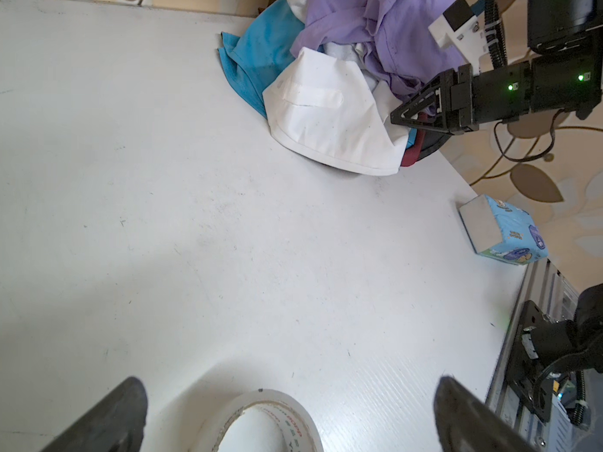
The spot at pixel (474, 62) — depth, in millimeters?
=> 372
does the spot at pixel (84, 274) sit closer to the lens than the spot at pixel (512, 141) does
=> yes
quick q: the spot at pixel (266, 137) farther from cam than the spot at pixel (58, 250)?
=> yes
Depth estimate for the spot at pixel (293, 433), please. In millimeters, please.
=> 226
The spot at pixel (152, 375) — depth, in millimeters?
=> 218
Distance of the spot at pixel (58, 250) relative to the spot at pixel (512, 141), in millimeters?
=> 804
